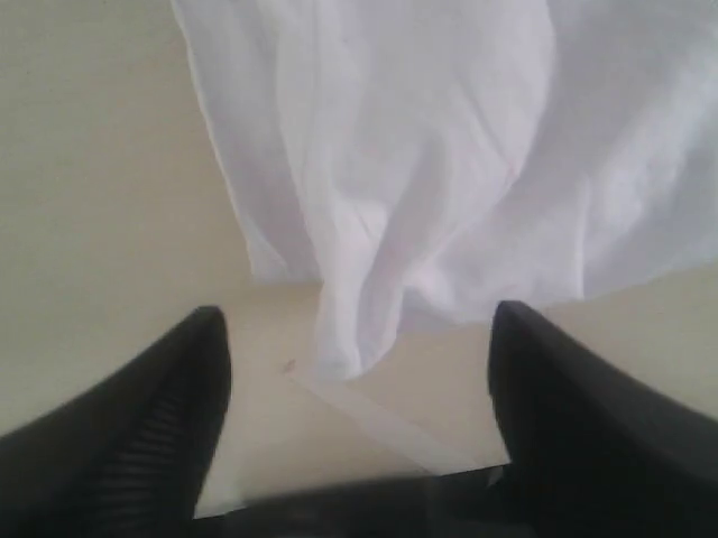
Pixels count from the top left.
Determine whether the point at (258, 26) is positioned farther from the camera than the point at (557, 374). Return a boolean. True
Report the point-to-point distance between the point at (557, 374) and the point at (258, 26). 163 mm
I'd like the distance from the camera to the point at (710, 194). 212 mm
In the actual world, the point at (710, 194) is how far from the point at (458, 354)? 118 mm
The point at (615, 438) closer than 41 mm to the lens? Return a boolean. False
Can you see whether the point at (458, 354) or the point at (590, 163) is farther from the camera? The point at (458, 354)
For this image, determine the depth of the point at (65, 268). 244 mm
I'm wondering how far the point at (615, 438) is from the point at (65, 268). 234 mm
